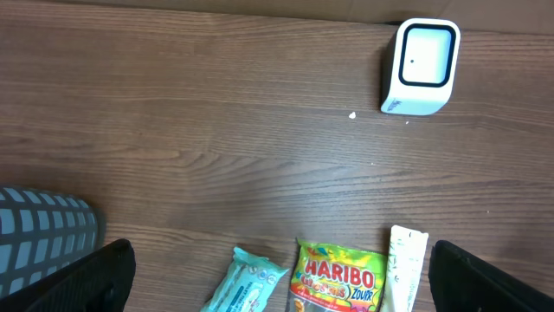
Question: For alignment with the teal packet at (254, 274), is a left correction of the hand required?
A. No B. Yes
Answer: B. Yes

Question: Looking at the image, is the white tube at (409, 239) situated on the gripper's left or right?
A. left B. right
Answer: B. right

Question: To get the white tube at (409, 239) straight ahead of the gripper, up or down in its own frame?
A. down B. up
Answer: A. down

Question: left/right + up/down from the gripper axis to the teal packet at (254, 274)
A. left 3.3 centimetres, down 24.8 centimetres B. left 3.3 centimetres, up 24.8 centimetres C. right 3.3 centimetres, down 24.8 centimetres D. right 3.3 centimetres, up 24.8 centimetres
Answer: A. left 3.3 centimetres, down 24.8 centimetres

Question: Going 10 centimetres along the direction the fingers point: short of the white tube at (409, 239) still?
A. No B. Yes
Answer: B. Yes

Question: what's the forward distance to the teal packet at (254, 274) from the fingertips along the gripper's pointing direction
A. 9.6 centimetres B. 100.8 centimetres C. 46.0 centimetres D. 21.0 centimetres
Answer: D. 21.0 centimetres

